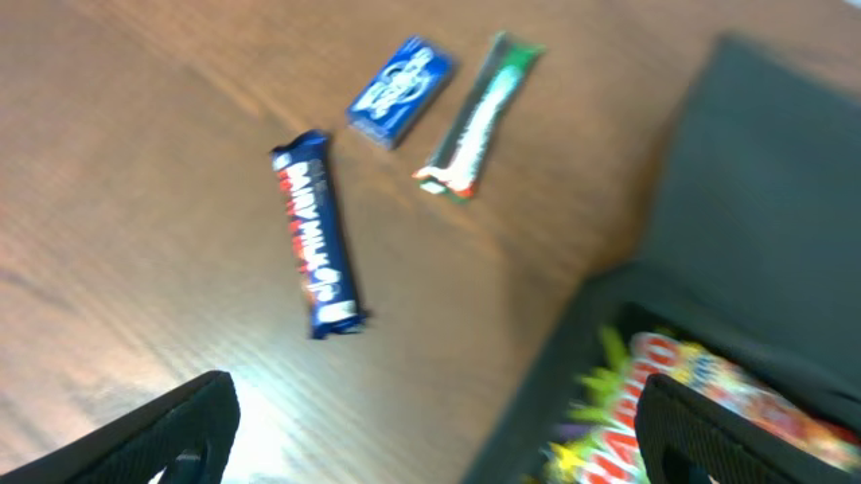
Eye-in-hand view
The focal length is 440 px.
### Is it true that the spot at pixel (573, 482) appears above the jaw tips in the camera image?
no

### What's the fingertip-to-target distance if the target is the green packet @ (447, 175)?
0.220 metres

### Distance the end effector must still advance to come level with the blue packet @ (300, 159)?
0.220 metres

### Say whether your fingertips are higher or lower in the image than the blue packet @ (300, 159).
lower

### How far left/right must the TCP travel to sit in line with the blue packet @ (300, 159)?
left 0.091 metres

